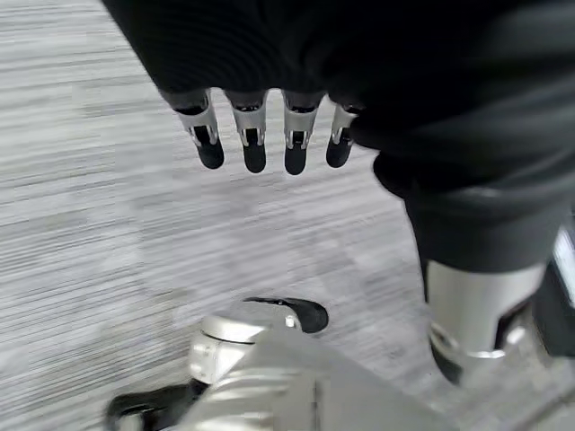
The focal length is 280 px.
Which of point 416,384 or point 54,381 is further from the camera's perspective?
point 416,384

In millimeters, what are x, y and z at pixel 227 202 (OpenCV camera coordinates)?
(-158, -66, 669)

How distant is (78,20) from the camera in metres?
0.69

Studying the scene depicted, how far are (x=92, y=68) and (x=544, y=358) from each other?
144.5cm

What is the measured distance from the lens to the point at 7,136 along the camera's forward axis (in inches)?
23.13

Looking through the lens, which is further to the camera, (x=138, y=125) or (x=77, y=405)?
(x=138, y=125)

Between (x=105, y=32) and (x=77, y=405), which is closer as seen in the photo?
(x=77, y=405)

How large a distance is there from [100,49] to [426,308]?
1.05 meters

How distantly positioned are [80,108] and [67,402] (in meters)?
0.61

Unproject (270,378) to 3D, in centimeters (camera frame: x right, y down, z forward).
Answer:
(-1.8, 11.6, 21.9)

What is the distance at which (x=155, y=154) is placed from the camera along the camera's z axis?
0.65 m

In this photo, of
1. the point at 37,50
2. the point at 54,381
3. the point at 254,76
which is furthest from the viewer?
the point at 37,50

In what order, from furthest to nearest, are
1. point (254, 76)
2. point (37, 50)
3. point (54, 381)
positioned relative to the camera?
point (37, 50) > point (54, 381) > point (254, 76)

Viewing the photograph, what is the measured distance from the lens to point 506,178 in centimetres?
4.3

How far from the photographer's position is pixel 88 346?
0.53 meters

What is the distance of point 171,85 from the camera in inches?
3.38

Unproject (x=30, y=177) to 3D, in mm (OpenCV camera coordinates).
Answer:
(-541, -109, 578)

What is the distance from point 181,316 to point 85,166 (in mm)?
384

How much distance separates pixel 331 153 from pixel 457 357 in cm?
13.2

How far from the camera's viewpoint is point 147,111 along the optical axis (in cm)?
67.6

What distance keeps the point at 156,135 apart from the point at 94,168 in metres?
0.15

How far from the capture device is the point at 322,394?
197 mm

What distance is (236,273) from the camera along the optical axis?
2.081ft
